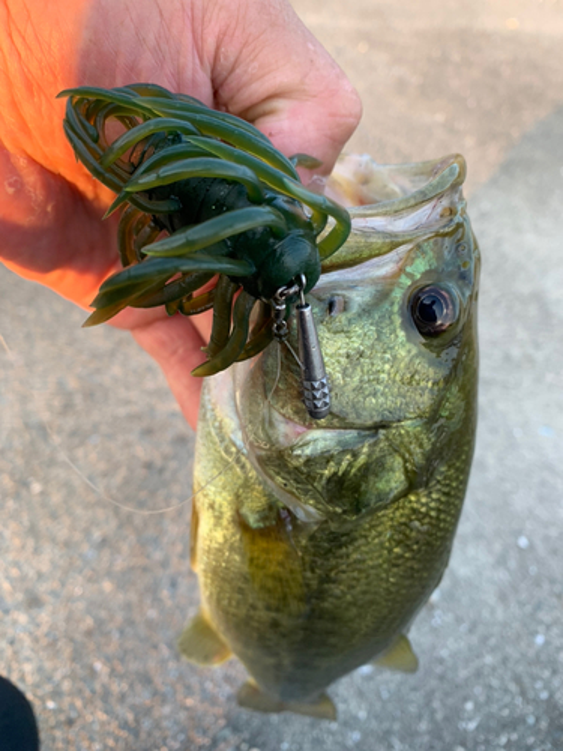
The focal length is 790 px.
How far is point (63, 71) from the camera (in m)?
0.26
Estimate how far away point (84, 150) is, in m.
0.20
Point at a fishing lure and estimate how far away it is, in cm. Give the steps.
Location: (206, 220)
Edge pixels: (95, 87), (326, 409)
Size in pixels = sqrt((326 - 95)^2 + (409 - 87)^2) = 396 px
True size: about 9.5 cm
Distance from the camera = focal length * true size / size in pixels = 790 * 9.5 / 396 = 19.0 cm
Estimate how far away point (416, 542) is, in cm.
28.0
